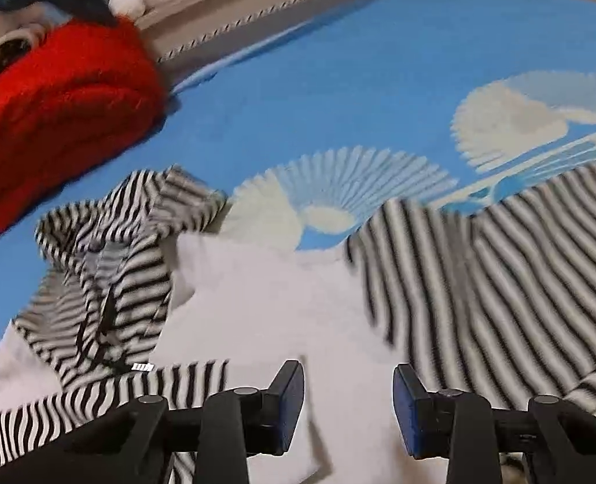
- the spot at pixel (80, 343) distance to camera: 37cm.
- the spot at pixel (448, 145) range from camera: 42cm.
- viewer distance to the spot at pixel (497, 157): 38cm.
- farther from viewpoint the spot at pixel (355, 69) vs the spot at pixel (257, 224): The spot at pixel (355, 69).
- measured depth of the spot at pixel (508, 144): 39cm.
- depth of the spot at pixel (108, 331): 38cm.
